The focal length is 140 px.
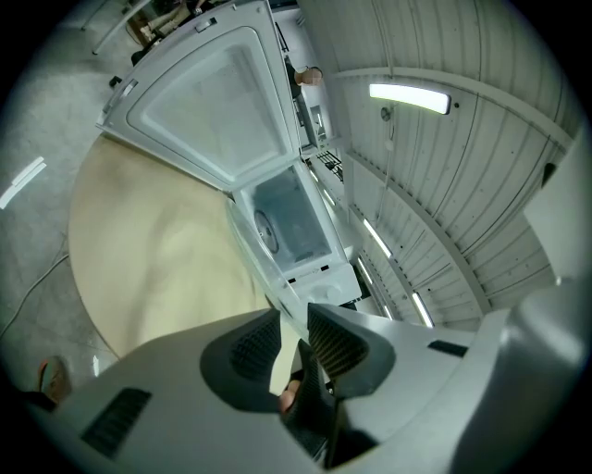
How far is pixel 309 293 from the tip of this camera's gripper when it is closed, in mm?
268

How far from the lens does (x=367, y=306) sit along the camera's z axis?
4406mm

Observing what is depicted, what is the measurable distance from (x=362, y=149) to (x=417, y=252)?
2.663m

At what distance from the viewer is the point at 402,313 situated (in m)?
3.624

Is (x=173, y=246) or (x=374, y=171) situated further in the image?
(x=374, y=171)

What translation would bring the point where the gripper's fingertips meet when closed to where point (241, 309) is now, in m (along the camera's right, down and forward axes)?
(-0.125, 0.108, 0.169)

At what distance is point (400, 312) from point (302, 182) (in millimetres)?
5718

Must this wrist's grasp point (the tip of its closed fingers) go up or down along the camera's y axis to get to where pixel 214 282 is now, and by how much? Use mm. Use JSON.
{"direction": "down", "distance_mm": 33}

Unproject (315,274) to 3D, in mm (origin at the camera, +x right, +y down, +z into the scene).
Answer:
(59, 105, 379)

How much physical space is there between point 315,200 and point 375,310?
5515 millimetres

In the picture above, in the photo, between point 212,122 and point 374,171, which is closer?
point 212,122

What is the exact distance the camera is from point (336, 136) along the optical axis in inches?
117.52

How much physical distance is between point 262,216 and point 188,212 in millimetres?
319

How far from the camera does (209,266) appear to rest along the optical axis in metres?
0.241

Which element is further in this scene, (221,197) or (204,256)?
(221,197)

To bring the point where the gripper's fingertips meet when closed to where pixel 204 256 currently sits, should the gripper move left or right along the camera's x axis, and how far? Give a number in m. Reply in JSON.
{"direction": "left", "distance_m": 0.180}

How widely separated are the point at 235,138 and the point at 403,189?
2993mm

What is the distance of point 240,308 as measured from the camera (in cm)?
27.4

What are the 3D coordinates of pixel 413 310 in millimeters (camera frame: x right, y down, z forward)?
(3342, 2068, 2930)

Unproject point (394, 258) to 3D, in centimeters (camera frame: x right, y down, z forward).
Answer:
(284.6, 62.2, 346.3)

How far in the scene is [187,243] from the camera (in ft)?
0.684

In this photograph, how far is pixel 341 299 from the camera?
1.148ft

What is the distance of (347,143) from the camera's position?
3081 millimetres

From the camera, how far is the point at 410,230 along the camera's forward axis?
2438mm

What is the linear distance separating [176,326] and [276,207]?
1.936 ft

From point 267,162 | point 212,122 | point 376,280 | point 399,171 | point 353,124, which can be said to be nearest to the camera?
point 212,122

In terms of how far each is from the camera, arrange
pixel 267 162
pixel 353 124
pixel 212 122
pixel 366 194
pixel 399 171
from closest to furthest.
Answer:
pixel 212 122
pixel 267 162
pixel 399 171
pixel 353 124
pixel 366 194
